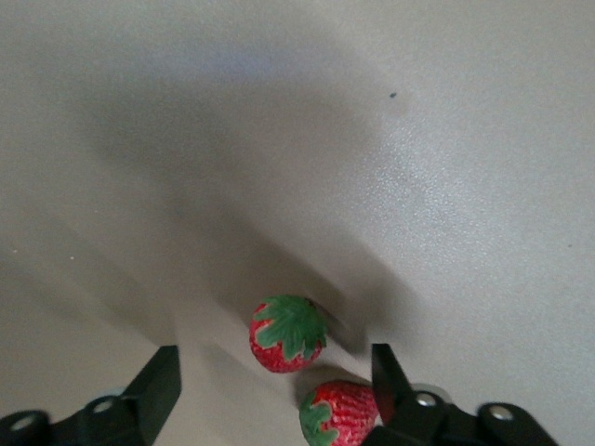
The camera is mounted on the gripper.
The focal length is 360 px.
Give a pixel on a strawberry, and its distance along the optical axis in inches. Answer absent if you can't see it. column 286, row 333, 5.5 inches
